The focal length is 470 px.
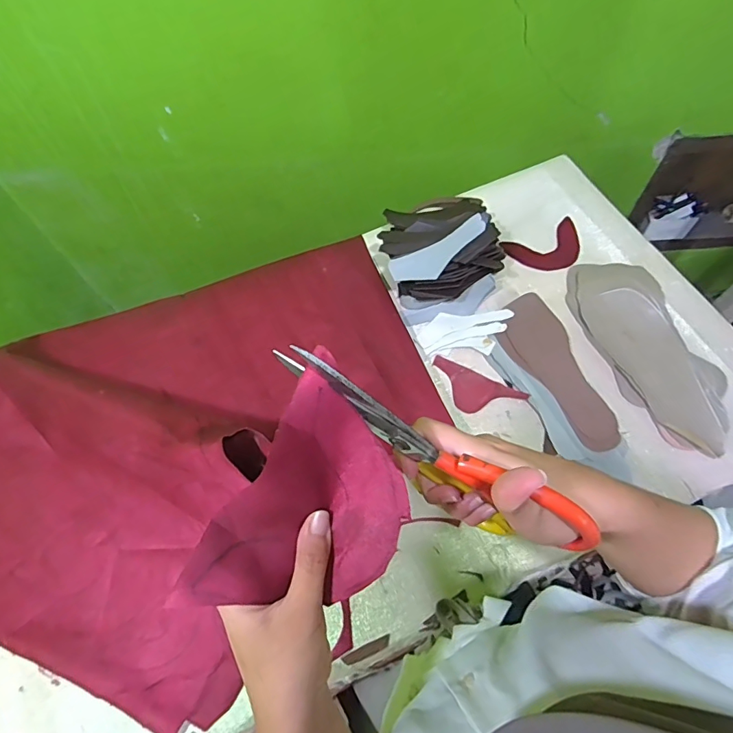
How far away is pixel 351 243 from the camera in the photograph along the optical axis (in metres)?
0.83

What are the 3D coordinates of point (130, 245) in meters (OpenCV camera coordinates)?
(-0.683, -0.350, 1.368)

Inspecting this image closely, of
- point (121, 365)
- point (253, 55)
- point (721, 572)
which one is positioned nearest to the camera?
point (721, 572)

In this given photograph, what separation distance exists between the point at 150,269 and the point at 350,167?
735mm

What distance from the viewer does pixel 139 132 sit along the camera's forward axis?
103.2 centimetres

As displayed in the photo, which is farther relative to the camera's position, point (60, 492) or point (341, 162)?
point (341, 162)

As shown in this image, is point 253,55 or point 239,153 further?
point 239,153

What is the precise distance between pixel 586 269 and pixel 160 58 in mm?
872

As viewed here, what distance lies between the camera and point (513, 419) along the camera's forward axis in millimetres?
667

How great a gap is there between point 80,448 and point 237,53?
764 mm

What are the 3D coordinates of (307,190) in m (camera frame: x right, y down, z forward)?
(-0.145, -0.436, 1.174)

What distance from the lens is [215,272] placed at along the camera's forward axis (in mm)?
1473

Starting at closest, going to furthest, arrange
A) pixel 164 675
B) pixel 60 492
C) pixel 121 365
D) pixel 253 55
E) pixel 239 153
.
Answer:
1. pixel 164 675
2. pixel 60 492
3. pixel 121 365
4. pixel 253 55
5. pixel 239 153

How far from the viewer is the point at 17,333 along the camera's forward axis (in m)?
1.22

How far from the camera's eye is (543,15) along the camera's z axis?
92.8 centimetres

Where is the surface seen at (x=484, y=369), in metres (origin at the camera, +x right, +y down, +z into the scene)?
(0.176, 0.005, 0.703)

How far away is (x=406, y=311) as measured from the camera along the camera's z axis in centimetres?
75.7

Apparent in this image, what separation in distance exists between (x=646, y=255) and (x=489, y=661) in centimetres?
68.4

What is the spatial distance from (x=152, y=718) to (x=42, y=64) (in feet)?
3.61

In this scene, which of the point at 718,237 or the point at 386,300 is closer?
the point at 386,300

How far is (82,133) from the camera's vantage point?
1.04 m

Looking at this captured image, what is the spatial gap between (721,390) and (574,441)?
0.717 ft

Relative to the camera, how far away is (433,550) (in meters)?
0.59
